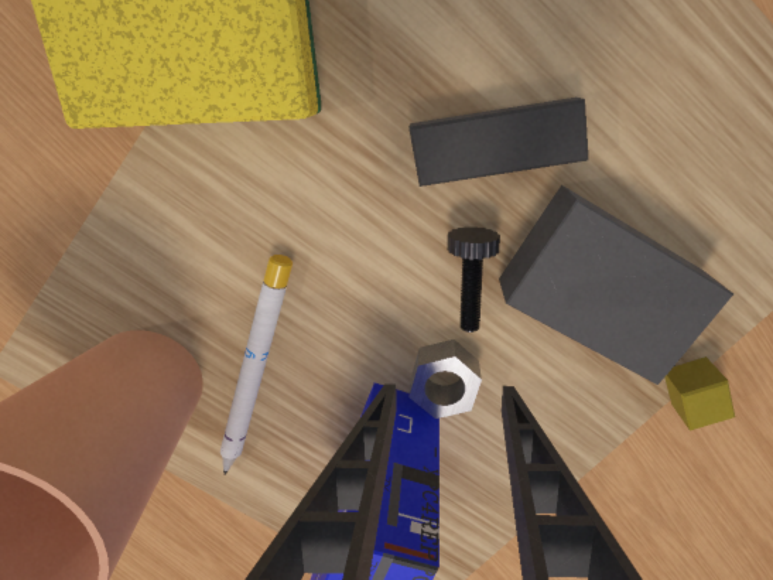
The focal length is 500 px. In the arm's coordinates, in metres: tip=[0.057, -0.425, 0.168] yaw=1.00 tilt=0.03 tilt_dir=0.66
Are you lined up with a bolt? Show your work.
Bolt: at (472, 252)
Going straight down, the gripper lands at: (445, 284)
Offset right in the picture ≈ 0.011 m
Offset up in the picture ≈ 0.025 m
Picture right, in the arm's axes = (cos(yaw), sin(yaw)) = (cos(1.00), sin(1.00)) = (0.540, 0.841)
Picture up, in the arm's axes = (-sin(yaw), cos(yaw)) = (-0.841, 0.540)
Move = offset right × picture right + offset up × picture up = 0.011 × (0.540, 0.841) + 0.025 × (-0.841, 0.540) = (-0.015, 0.023) m
Goal = tip + move = (0.057, -0.425) + (-0.015, 0.023) = (0.042, -0.402) m
Distance to move = √((-0.015)² + 0.023²) = 0.027 m
Lined up (within 0.02 m)? 0.027 ≥ 0.02, so no
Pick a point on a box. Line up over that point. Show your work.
Box: at (407, 498)
Going straight down, the gripper lands at: (445, 284)
Offset right in the picture ≈ -0.016 m
Offset up in the picture ≈ -0.065 m
Picture right, in the arm's axes = (cos(yaw), sin(yaw)) = (cos(1.00), sin(1.00)) = (0.540, 0.841)
Picture up, in the arm's axes = (-sin(yaw), cos(yaw)) = (-0.841, 0.540)
Move = offset right × picture right + offset up × picture up = -0.016 × (0.540, 0.841) + (-0.065) × (-0.841, 0.540) = (0.046, -0.049) m
Goal = tip + move = (0.057, -0.425) + (0.046, -0.049) = (0.103, -0.474) m
Distance to move = √(0.046² + (-0.049)²) = 0.067 m
Already lined up (within 0.02 m)? 0.067 ≥ 0.02, so no
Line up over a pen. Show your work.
Pen: at (255, 357)
Going straight down, the gripper lands at: (445, 284)
Offset right in the picture ≈ -0.093 m
Offset up in the picture ≈ -0.035 m
Picture right, in the arm's axes = (cos(yaw), sin(yaw)) = (cos(1.00), sin(1.00)) = (0.540, 0.841)
Picture up, in the arm's axes = (-sin(yaw), cos(yaw)) = (-0.841, 0.540)
Move = offset right × picture right + offset up × picture up = -0.093 × (0.540, 0.841) + (-0.035) × (-0.841, 0.540) = (-0.021, -0.097) m
Goal = tip + move = (0.057, -0.425) + (-0.021, -0.097) = (0.036, -0.522) m
Distance to move = √((-0.021)² + (-0.097)²) = 0.099 m
Already lined up (within 0.02 m)? 0.099 ≥ 0.02, so no
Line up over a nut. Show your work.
Nut: at (445, 393)
Going straight down, the gripper lands at: (445, 284)
Offset right in the picture ≈ 0.001 m
Offset up in the picture ≈ -0.059 m
Picture right, in the arm's axes = (cos(yaw), sin(yaw)) = (cos(1.00), sin(1.00)) = (0.540, 0.841)
Picture up, in the arm's axes = (-sin(yaw), cos(yaw)) = (-0.841, 0.540)
Move = offset right × picture right + offset up × picture up = 0.001 × (0.540, 0.841) + (-0.059) × (-0.841, 0.540) = (0.050, -0.031) m
Goal = tip + move = (0.057, -0.425) + (0.050, -0.031) = (0.107, -0.456) m
Distance to move = √(0.050² + (-0.031)²) = 0.059 m
Already lined up (within 0.02 m)? 0.059 ≥ 0.02, so no
